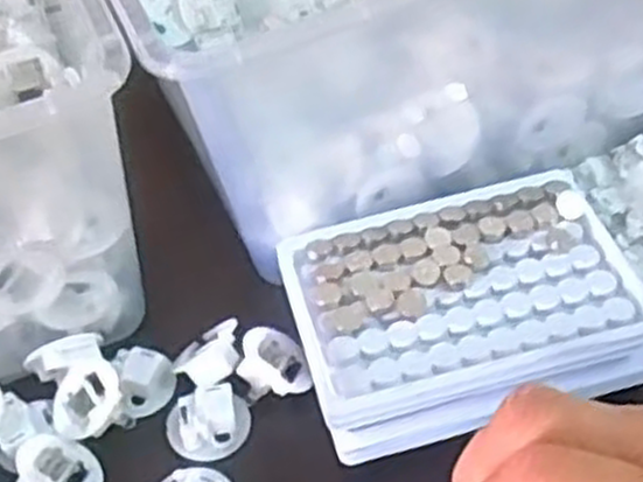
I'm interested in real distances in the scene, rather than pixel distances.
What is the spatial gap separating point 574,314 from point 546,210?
0.055 meters

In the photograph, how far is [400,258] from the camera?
1.212ft

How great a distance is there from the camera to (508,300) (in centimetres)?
35.0

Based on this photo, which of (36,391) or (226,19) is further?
(226,19)

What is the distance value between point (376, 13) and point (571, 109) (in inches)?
4.29

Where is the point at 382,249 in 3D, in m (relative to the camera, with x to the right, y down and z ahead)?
(0.025, 0.003, 0.375)

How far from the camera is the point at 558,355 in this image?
13.23 inches

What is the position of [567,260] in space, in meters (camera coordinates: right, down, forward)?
(0.098, 0.008, 0.362)

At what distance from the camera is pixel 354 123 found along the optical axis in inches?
16.11

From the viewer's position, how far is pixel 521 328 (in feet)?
1.116

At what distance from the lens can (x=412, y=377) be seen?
33.1 centimetres

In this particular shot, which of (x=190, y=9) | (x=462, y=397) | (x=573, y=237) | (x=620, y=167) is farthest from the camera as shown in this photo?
(x=190, y=9)

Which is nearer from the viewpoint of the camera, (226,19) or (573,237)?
(573,237)

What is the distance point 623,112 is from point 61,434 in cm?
28.6

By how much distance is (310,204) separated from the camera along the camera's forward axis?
39.3 cm

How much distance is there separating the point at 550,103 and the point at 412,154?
0.210 ft

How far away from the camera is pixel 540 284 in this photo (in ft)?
1.163

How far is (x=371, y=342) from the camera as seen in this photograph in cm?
34.4

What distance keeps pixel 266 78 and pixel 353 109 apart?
48 millimetres

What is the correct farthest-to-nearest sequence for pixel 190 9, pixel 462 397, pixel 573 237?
1. pixel 190 9
2. pixel 573 237
3. pixel 462 397

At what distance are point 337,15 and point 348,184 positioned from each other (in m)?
0.105

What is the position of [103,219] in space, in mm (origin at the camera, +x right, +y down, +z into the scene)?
(-84, -8, 359)

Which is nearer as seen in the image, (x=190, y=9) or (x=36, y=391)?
(x=36, y=391)
